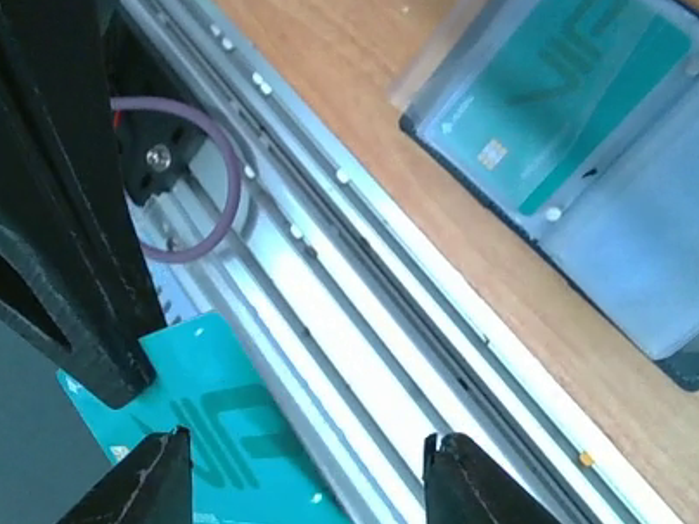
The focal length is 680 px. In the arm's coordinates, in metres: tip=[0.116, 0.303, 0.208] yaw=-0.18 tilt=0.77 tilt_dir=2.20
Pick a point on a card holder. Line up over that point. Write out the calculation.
Card holder: pixel (675, 168)
Going straight down, the gripper lands at: (609, 333)
Error right in the picture ≈ 0.026 m
Error up in the picture ≈ 0.060 m
Picture right, in the arm's axes = (cos(yaw), sin(yaw)) = (cos(-0.18), sin(-0.18)) = (0.984, -0.179)
Picture up, in the arm's axes = (-sin(yaw), cos(yaw)) = (0.179, 0.984)
Move = error right * picture right + error up * picture up = 0.026 * (0.984, -0.179) + 0.060 * (0.179, 0.984) = (0.036, 0.054) m
New position = tip + move = (0.116, 0.303) + (0.036, 0.054) = (0.152, 0.357) m
Distance to move = sqrt(0.036^2 + 0.054^2) = 0.065 m
Lined up to begin with (within 0.02 m)? 0.065 >= 0.02, so no
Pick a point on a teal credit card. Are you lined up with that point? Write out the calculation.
Teal credit card: pixel (590, 49)
Going straight down, the gripper lands at: (609, 333)
Error right in the picture ≈ -0.001 m
Error up in the picture ≈ 0.106 m
Picture right, in the arm's axes = (cos(yaw), sin(yaw)) = (cos(-0.18), sin(-0.18)) = (0.984, -0.179)
Picture up, in the arm's axes = (-sin(yaw), cos(yaw)) = (0.179, 0.984)
Move = error right * picture right + error up * picture up = -0.001 * (0.984, -0.179) + 0.106 * (0.179, 0.984) = (0.018, 0.104) m
New position = tip + move = (0.116, 0.303) + (0.018, 0.104) = (0.134, 0.407) m
Distance to move = sqrt(0.018^2 + 0.104^2) = 0.106 m
Lined up (within 0.02 m)? 0.106 >= 0.02, so no
